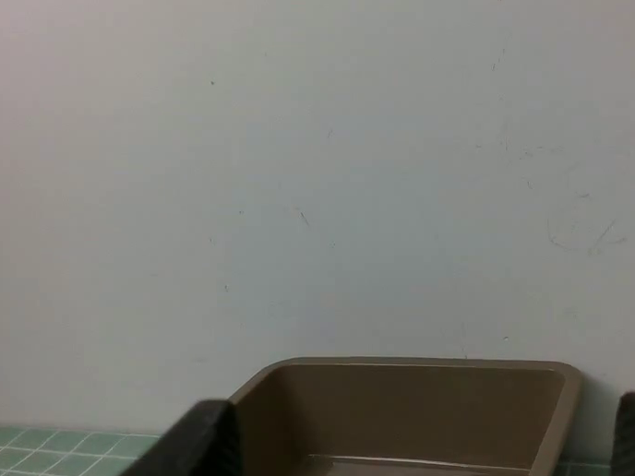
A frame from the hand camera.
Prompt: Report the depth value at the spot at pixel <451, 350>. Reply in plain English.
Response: Roughly 29.0in from the viewpoint.

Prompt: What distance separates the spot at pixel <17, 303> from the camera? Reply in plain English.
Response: Somewhere near 37.6in.

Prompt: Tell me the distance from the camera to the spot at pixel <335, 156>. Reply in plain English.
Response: Roughly 28.2in.

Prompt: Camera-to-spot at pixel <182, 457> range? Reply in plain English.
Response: I'd say 3.9in.

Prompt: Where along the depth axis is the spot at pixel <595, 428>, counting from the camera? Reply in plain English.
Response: Estimated at 27.7in.

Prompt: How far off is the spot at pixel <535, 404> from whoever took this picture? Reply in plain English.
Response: Depth: 27.6in.

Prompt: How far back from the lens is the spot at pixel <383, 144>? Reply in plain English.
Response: Depth: 27.3in.

